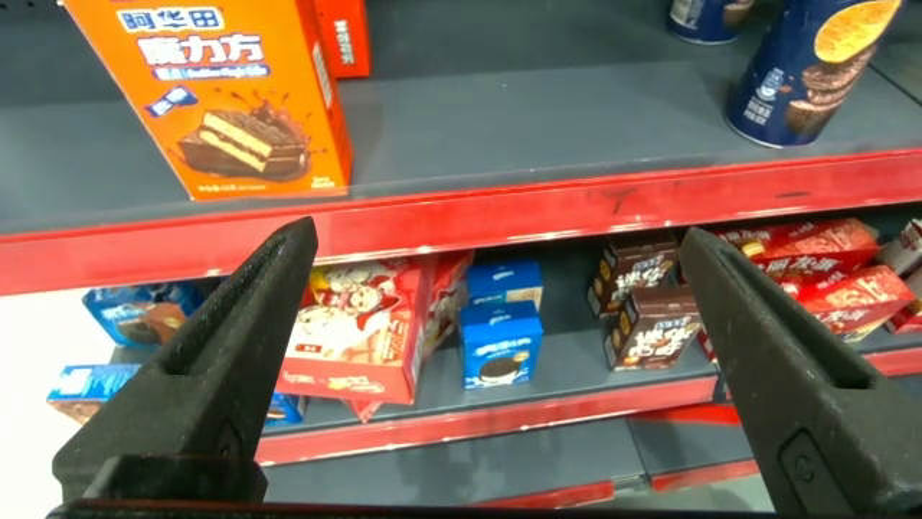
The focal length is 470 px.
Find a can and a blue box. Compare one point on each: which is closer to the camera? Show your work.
Can: at (817, 48), depth ≈ 28.0 cm
Blue box: at (500, 326), depth ≈ 57.0 cm
Comparison: 28.0 < 57.0
Closer to the camera: can
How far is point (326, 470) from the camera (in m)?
0.925
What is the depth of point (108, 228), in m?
0.297
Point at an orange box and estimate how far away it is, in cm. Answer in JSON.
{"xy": [212, 62], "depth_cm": 23.1}
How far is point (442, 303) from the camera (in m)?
0.617
